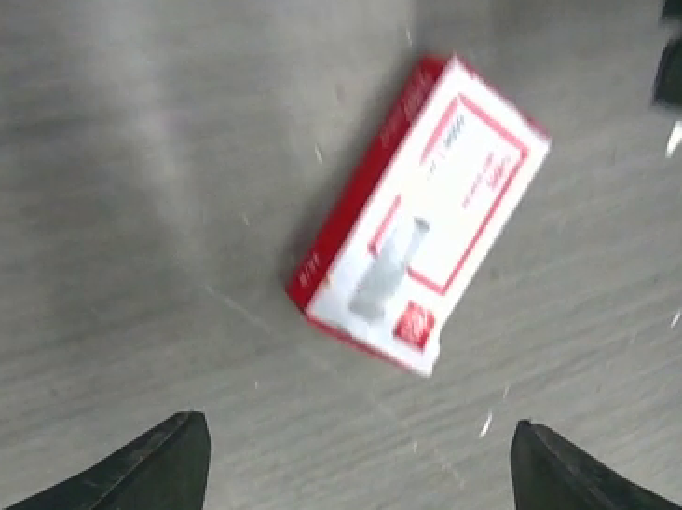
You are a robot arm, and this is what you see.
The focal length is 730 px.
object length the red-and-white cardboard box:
6.9 centimetres.
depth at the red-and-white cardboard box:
17.5 centimetres.
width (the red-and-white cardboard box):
3.9 centimetres.
